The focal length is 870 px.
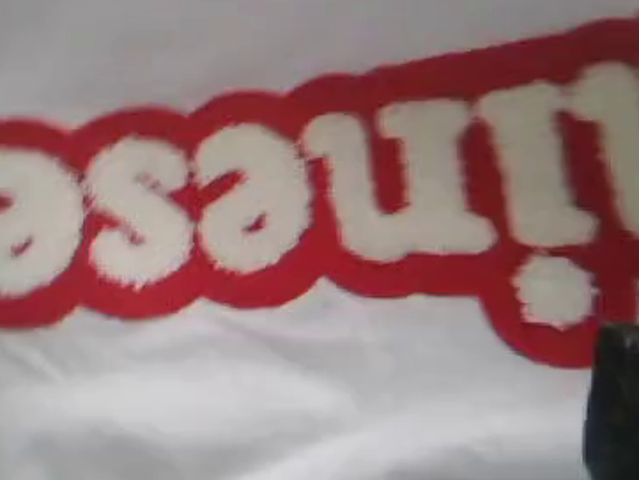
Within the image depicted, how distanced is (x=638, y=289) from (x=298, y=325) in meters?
0.09

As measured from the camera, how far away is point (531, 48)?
0.24 m

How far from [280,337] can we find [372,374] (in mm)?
30

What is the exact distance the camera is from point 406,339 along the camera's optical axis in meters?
0.26

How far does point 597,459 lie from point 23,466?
22.2cm

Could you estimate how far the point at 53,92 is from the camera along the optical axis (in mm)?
291

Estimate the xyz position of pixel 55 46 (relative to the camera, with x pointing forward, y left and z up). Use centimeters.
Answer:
(29.1, 9.1, 6.7)

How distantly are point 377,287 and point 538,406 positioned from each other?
2.06 inches

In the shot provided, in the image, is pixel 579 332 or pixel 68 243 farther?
pixel 68 243

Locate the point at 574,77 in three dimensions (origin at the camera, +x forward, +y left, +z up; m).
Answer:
(0.238, -0.068, 0.044)

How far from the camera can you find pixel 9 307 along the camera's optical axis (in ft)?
0.98

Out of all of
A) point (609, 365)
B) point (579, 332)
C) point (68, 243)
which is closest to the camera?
point (609, 365)

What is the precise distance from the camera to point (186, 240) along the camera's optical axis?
0.905 ft

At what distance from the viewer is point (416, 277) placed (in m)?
0.25

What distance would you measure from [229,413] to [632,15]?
16.0 centimetres

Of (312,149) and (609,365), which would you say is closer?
(609,365)

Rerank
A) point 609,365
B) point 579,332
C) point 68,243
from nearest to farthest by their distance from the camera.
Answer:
point 609,365 < point 579,332 < point 68,243

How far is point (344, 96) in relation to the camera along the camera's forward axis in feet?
0.85

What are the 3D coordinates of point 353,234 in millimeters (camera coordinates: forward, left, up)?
(259, -10, 2)

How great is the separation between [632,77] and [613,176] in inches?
1.03

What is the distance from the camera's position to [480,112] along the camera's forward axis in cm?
24.6

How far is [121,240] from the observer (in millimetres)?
284
